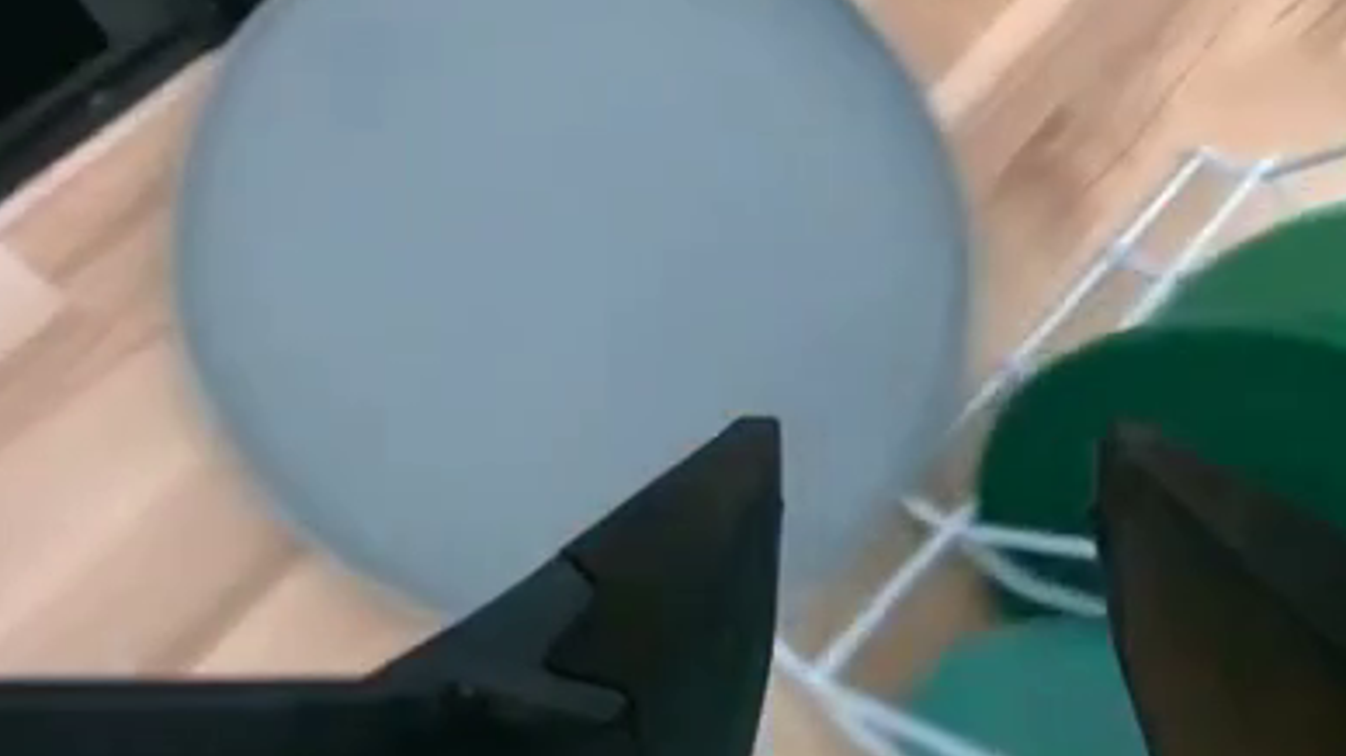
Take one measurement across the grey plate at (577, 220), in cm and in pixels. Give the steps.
Actual size ≈ 27.3 cm
Opposite edges: (180, 272), (962, 214)
Apparent size = √((962 - 180)² + (272 - 214)²) = 784 px
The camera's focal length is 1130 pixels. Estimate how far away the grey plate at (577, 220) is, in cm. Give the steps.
Distance from the camera = focal length × actual size / apparent size = 1130 × 27.3 / 784 = 39.3 cm
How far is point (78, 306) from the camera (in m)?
0.34
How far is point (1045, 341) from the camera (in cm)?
44.4
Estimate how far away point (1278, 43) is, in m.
0.52
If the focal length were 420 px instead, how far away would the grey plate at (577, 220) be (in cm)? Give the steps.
Distance from the camera = focal length × actual size / apparent size = 420 × 27.3 / 784 = 14.6 cm
